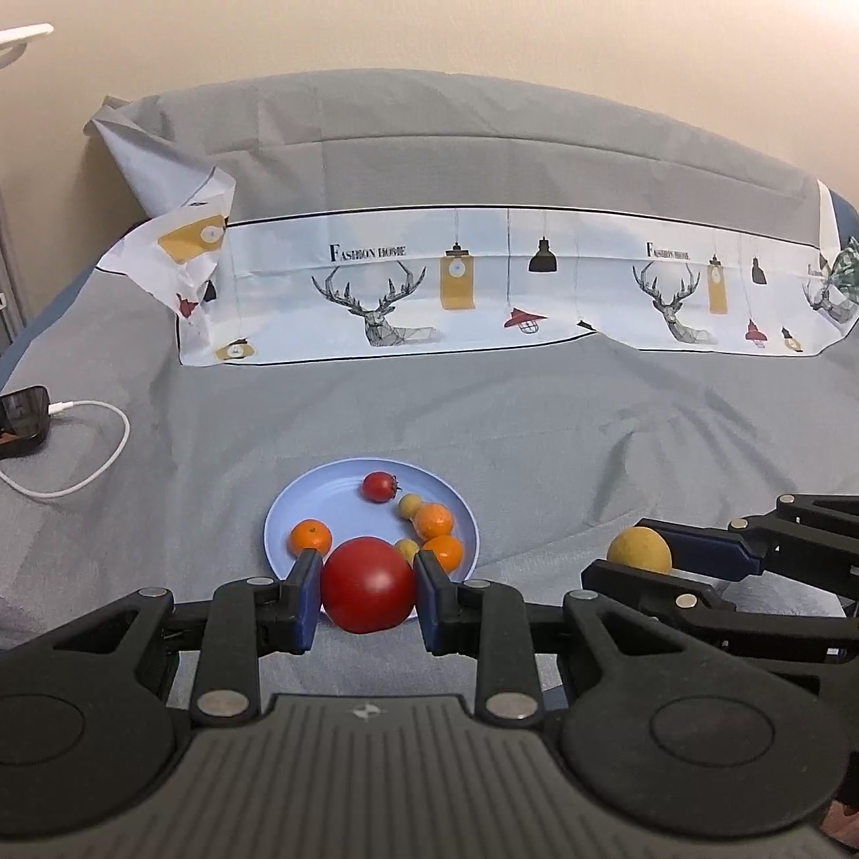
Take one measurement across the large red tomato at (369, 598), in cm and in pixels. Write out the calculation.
Real size ≈ 2.8 cm
Endpoints: (362, 536), (373, 632)
Size in the image = √((373 − 362)² + (632 − 536)²) = 97 px
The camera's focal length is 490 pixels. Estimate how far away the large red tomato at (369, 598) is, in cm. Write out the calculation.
Depth = focal length × real size / size in the image = 490 × 2.8 / 97 = 14.1 cm
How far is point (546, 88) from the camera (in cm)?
65.8
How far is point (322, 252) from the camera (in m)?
0.755
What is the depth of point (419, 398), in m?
0.639
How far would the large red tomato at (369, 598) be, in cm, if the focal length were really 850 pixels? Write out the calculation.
Depth = focal length × real size / size in the image = 850 × 2.8 / 97 = 24.5 cm
